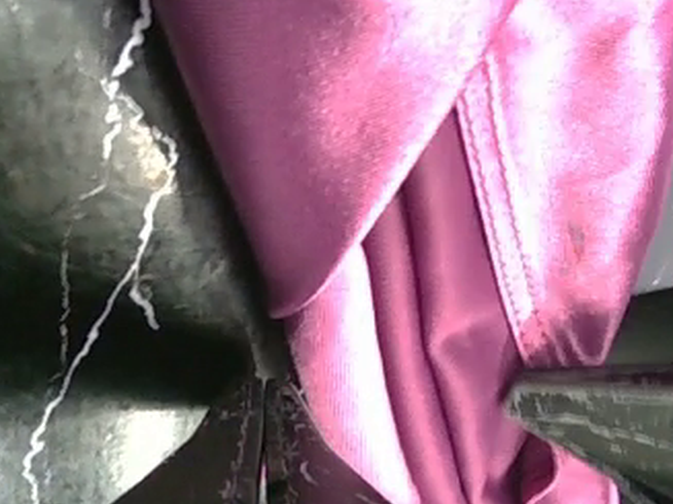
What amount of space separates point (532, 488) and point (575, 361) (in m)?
0.039

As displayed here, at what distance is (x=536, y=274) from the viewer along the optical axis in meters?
0.152

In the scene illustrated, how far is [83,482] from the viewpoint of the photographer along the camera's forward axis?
0.133 metres

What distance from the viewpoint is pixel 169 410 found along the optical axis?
0.139 metres

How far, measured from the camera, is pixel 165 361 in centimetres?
13.3

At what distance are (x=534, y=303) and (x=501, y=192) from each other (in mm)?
31

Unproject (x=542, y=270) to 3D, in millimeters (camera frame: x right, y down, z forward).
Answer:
(38, 4, 152)

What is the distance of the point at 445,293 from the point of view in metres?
0.145

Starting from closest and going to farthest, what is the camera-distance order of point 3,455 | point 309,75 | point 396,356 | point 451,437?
point 309,75 < point 3,455 < point 396,356 < point 451,437

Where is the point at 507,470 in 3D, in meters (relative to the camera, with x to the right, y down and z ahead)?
(0.040, 0.051, 0.188)

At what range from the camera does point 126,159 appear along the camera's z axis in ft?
0.358

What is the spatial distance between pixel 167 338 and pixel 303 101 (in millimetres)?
53

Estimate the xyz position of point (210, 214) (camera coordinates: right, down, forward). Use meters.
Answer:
(-0.020, -0.006, 0.124)

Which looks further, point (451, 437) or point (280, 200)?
point (451, 437)

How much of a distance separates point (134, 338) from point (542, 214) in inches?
2.84

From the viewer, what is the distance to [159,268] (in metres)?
0.122

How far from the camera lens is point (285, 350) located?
0.152 m

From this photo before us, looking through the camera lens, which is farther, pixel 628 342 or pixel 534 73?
pixel 628 342

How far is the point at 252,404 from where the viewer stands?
0.124 m

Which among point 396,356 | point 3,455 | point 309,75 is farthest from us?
point 396,356

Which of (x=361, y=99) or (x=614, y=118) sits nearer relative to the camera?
(x=361, y=99)
